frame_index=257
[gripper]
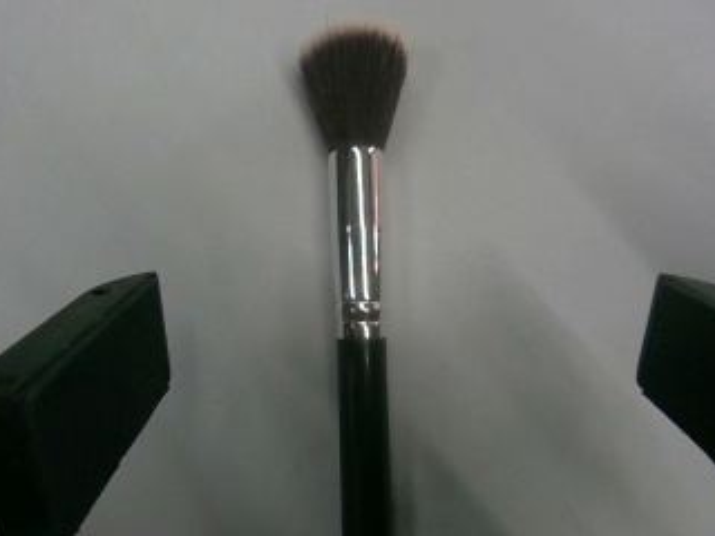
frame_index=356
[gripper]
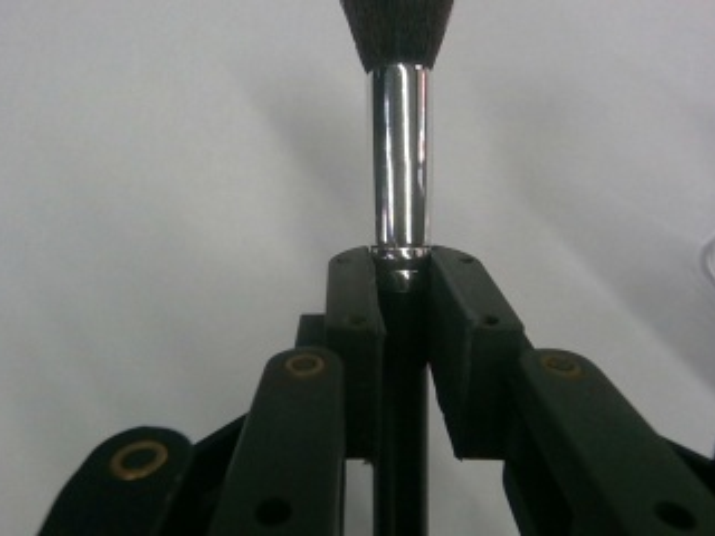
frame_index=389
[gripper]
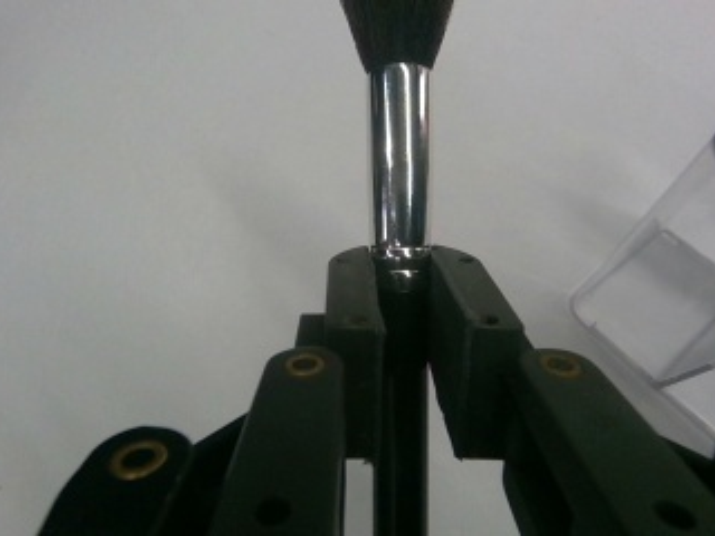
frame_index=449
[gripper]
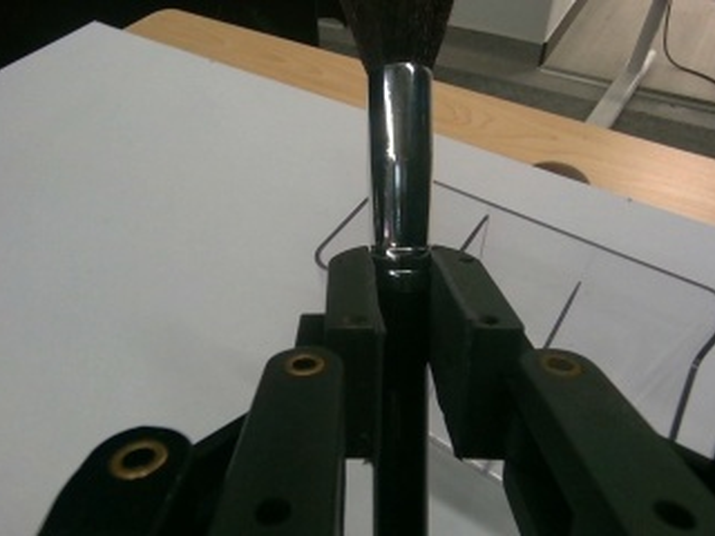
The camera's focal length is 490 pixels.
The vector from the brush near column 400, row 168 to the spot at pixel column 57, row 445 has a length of 24.9 centimeters.
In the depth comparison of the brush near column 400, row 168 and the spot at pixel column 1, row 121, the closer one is the brush near column 400, row 168.
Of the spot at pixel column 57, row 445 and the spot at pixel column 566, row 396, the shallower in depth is the spot at pixel column 566, row 396.
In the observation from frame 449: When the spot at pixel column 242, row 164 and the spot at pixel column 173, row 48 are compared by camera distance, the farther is the spot at pixel column 173, row 48.
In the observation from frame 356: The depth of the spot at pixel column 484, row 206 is 16.1 centimeters.
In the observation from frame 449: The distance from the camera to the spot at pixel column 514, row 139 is 40.7 centimeters.
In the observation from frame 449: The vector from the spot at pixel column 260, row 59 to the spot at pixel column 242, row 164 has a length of 20.6 centimeters.
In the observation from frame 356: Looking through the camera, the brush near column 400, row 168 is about 8.8 centimeters away.
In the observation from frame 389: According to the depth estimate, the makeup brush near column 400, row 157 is 8.7 centimeters from the camera.
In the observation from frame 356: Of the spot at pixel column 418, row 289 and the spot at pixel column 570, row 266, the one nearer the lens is the spot at pixel column 418, row 289.
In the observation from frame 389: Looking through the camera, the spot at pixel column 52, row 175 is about 24.6 centimeters away.
